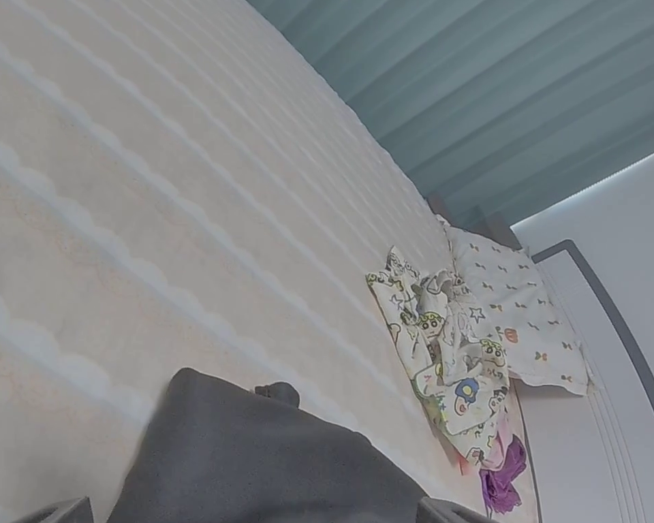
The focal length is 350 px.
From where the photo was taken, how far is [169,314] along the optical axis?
7.49 inches

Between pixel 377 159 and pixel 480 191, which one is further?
pixel 480 191

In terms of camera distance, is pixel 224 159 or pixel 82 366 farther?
pixel 224 159

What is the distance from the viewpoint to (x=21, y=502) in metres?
0.079

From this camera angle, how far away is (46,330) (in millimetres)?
125

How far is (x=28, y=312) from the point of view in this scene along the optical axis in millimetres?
122

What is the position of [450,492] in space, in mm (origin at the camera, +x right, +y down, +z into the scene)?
(175, 287, 396)

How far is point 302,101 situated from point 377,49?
0.855 meters

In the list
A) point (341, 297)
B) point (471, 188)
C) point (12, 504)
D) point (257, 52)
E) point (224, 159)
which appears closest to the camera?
point (12, 504)

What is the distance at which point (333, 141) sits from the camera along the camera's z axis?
723mm

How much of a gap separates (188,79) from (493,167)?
1584 millimetres

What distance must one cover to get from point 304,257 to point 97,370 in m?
0.246

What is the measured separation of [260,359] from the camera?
0.234m

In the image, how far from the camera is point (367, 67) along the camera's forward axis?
4.592ft

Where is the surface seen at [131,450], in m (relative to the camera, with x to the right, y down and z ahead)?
(-0.087, 0.084, 0.129)

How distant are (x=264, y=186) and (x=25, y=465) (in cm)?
32.7

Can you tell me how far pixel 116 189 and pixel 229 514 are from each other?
20.4cm

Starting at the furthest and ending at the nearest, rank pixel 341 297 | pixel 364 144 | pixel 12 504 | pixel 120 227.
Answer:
pixel 364 144
pixel 341 297
pixel 120 227
pixel 12 504

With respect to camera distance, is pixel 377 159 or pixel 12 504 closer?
pixel 12 504

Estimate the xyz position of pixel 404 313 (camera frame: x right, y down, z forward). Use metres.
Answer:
(0.105, 0.067, 0.477)

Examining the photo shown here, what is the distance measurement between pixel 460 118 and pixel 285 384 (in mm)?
1582

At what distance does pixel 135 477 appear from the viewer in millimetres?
118

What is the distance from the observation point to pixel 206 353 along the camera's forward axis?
0.646 feet
